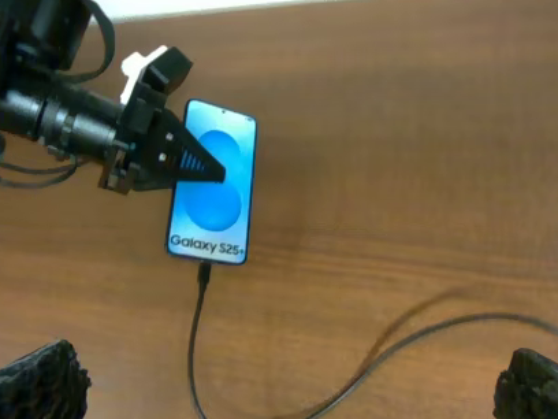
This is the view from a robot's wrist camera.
**Does the phone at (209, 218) lie on the left-hand or right-hand side of the gripper?**
left

**Teleop check — nudging the hand 500 millimetres forward, would it still be short of the phone?**
No.

